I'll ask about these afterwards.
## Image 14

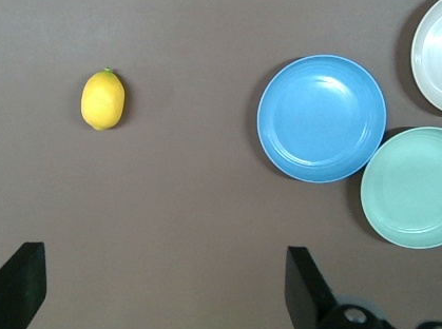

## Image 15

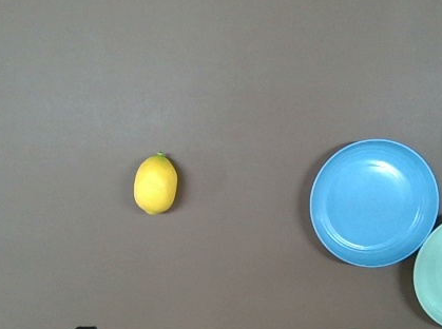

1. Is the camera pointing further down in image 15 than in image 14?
No.
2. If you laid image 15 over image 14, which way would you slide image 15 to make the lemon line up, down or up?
Up.
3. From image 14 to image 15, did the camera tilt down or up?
Up.
